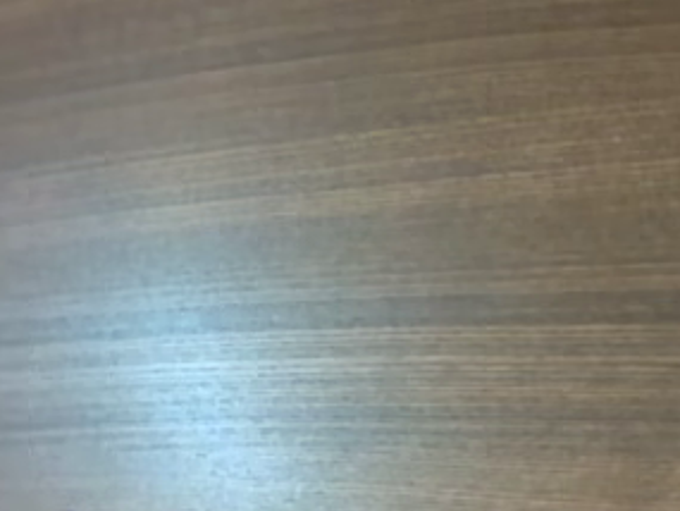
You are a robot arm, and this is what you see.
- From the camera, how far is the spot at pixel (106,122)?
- 43.3 centimeters
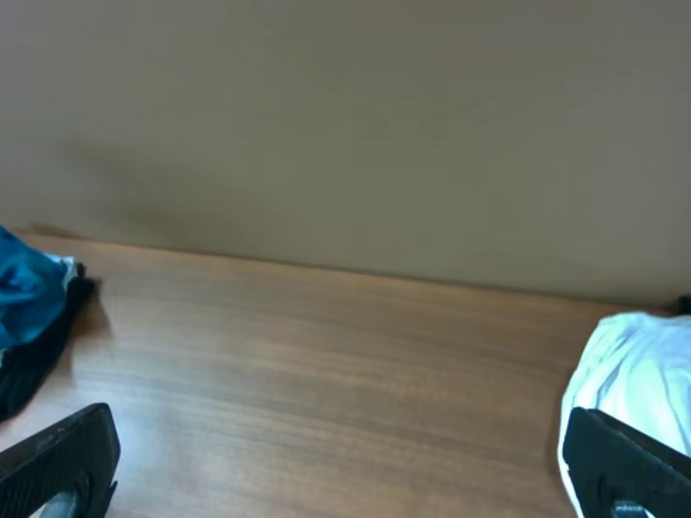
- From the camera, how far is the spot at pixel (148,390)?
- 60.7 centimeters
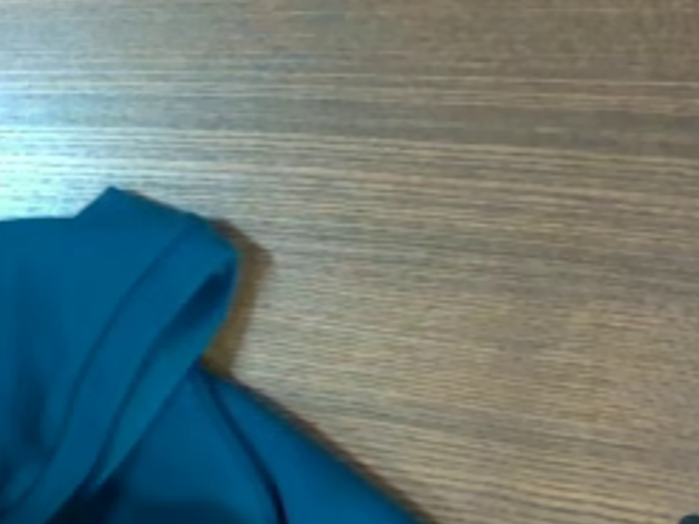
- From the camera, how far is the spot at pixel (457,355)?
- 32.1 centimeters
